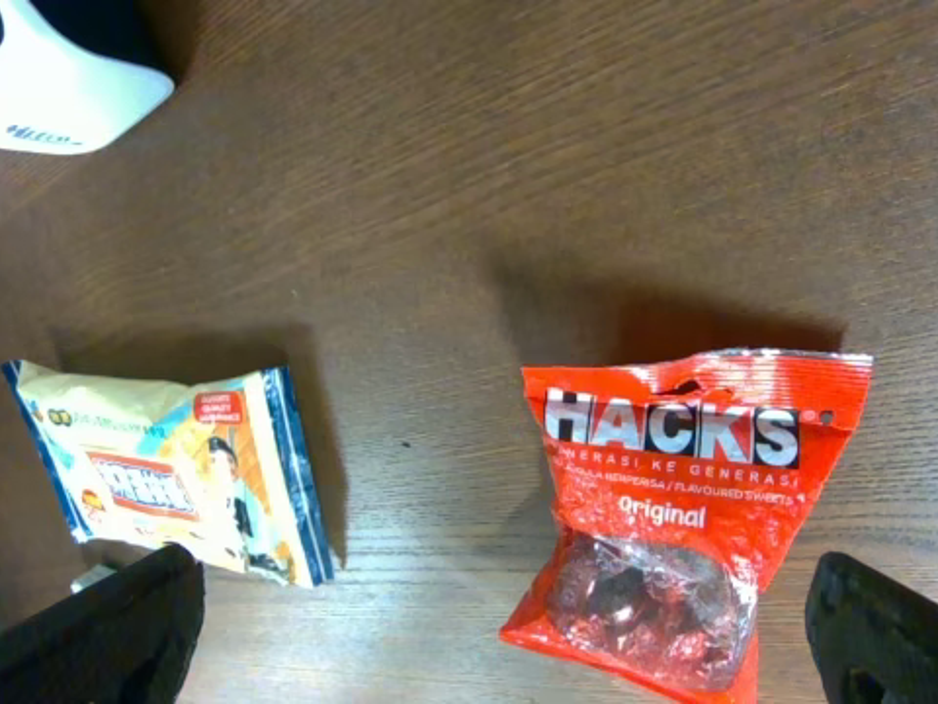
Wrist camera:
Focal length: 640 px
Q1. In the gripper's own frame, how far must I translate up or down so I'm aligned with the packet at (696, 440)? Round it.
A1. Down 4 centimetres.

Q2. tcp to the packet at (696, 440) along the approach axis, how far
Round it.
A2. 11 centimetres.

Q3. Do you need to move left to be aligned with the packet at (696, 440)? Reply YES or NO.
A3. NO.

